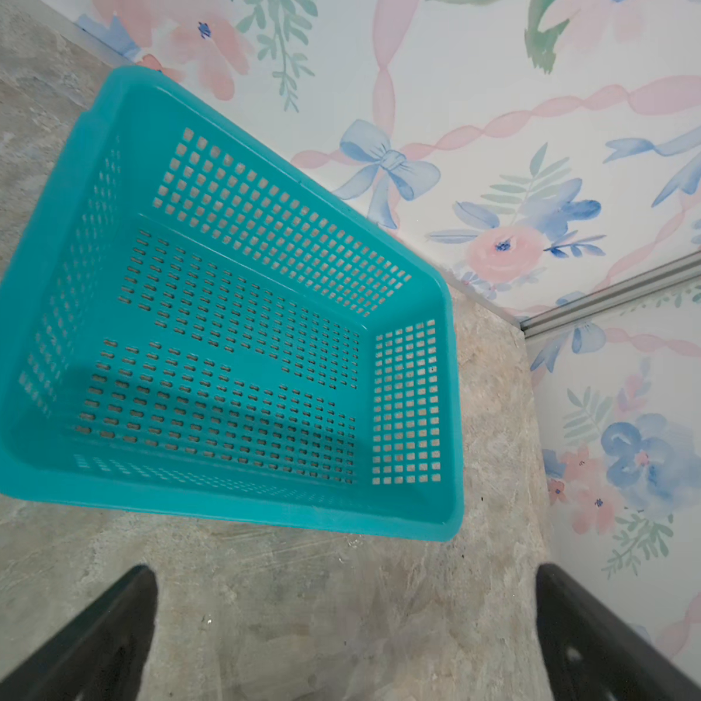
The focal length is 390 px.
Operator: With respect to the gripper, is the teal basket @ [217, 368] located on the left or on the right?
Robot: left
Operator: How far past the fingertips, in the pointing direction, is the teal basket @ [217, 368]?
Robot: 24.2cm
